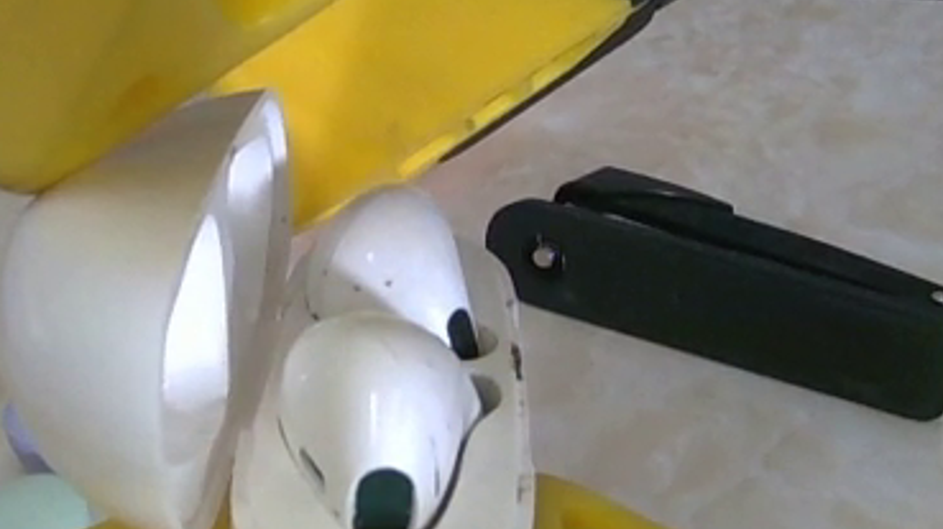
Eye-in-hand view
If the picture were gradually cropped from its left side, which of the lid near (144, 267) or the whitish earbud near (376, 399) would survive longer?
A: the whitish earbud B: the lid
A
Numbering them 1 and 2 from the right in this photo, which gets number 1, the lid near (144, 267) or the whitish earbud near (376, 399)?
A: the lid B: the whitish earbud
B
